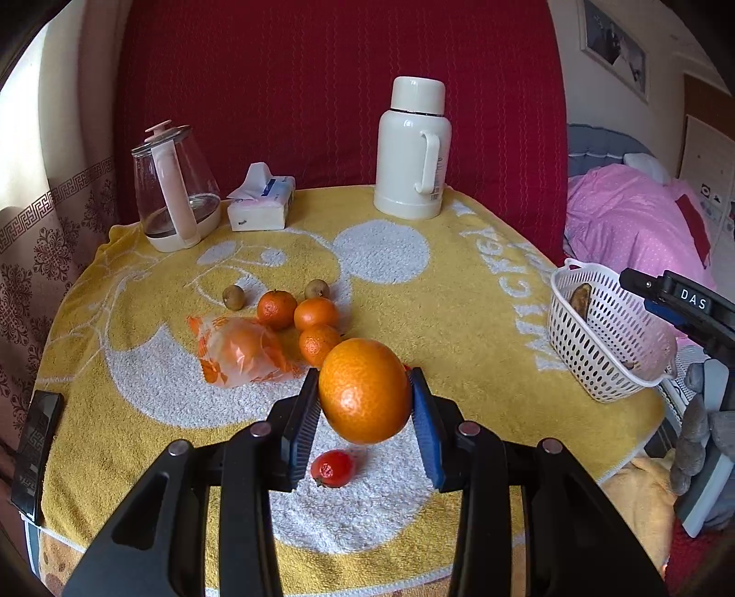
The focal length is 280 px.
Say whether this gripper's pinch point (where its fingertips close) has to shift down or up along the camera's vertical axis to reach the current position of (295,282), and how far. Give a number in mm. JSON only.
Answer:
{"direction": "up", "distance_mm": 59}

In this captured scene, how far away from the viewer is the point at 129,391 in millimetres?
193

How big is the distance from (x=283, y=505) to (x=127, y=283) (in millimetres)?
354

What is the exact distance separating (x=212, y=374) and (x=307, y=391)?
107 millimetres

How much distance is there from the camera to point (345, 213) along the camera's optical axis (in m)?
0.461

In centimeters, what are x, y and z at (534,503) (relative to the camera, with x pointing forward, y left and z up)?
(4.9, -4.4, -5.2)

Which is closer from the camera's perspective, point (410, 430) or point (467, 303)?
point (410, 430)

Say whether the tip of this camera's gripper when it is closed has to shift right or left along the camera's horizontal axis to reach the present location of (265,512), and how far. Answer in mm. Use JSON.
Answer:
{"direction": "left", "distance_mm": 22}

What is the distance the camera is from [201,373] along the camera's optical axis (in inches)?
8.78

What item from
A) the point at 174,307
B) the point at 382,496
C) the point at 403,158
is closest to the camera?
the point at 382,496

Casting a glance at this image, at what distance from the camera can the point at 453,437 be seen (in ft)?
0.247

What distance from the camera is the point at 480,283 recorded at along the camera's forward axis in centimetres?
33.4

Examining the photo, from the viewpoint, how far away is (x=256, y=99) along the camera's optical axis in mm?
626

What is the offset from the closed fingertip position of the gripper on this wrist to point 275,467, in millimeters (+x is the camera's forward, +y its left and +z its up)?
(-66, 24, -10)

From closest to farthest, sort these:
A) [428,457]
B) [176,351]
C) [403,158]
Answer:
[428,457] → [176,351] → [403,158]

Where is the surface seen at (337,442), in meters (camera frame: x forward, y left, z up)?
(0.189, 0.020, -0.102)

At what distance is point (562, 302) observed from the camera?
211mm

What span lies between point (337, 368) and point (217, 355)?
12.1 cm

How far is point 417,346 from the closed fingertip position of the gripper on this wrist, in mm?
138

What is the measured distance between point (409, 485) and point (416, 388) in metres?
0.115

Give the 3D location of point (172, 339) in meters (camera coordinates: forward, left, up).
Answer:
(0.248, 0.203, -0.038)

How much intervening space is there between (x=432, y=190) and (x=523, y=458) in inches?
15.97

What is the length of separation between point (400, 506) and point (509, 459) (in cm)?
12.6

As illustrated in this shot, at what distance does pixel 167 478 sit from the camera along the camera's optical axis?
0.050 metres

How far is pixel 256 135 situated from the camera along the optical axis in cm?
68.1

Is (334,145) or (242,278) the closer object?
(242,278)

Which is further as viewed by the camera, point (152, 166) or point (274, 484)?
point (152, 166)
